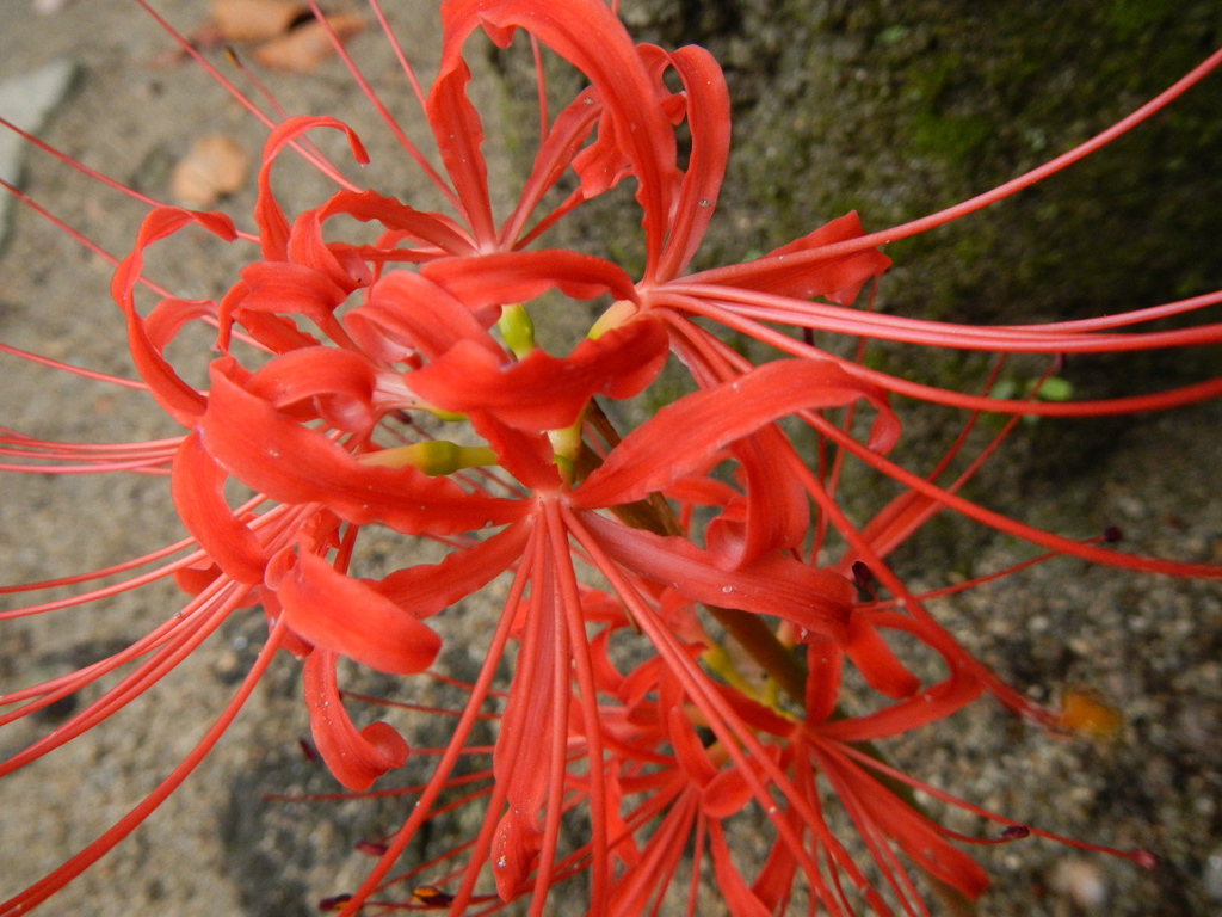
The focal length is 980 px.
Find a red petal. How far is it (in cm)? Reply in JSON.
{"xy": [724, 425], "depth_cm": 8.6}
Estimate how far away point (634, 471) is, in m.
0.092
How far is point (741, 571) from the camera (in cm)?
9.6
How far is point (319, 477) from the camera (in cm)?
8.5
